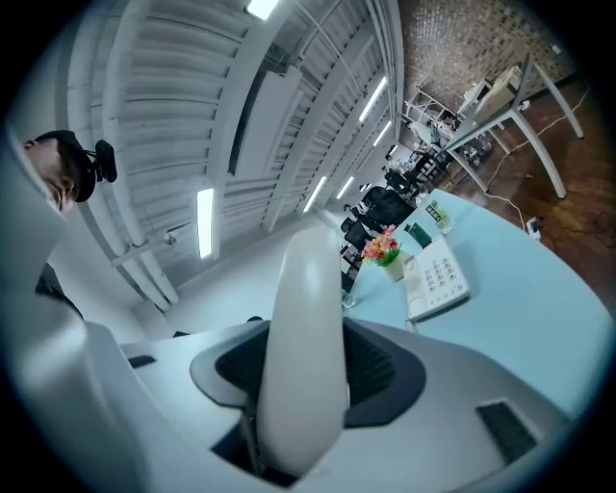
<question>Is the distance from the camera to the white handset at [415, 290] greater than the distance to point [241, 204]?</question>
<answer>no</answer>
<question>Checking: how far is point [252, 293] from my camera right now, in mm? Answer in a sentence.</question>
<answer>The z-distance from the camera to point [252, 293] is 2786 mm.</answer>
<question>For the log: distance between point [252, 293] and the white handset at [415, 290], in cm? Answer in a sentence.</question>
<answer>Measured point to point, point [252, 293] and the white handset at [415, 290] are 295.4 cm apart.</answer>
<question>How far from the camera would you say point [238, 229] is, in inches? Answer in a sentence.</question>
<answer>The camera is separated from point [238, 229] by 129.1 in.</answer>
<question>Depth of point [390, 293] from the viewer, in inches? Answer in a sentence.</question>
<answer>In camera coordinates, point [390, 293] has a depth of 20.2 in.</answer>
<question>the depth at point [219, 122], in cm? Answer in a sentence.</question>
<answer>The z-distance from the camera to point [219, 122] is 119.8 cm.</answer>
